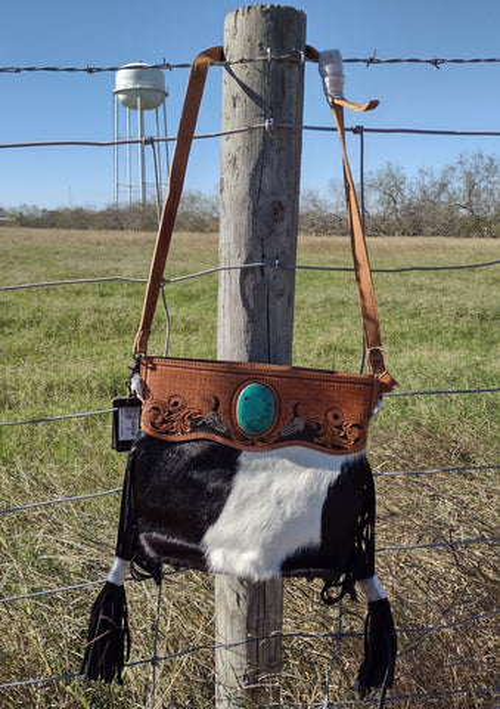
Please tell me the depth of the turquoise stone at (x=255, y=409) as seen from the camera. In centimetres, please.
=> Its depth is about 106.0 cm.
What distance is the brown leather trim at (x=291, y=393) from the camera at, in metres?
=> About 1.068 m.
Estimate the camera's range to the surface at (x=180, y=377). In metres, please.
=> Looks like 1.083 m.
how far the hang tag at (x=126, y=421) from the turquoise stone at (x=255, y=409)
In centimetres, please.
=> It comes to 17.5 cm.
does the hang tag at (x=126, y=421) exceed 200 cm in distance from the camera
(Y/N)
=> N.
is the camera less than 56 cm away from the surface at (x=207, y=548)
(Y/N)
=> N.
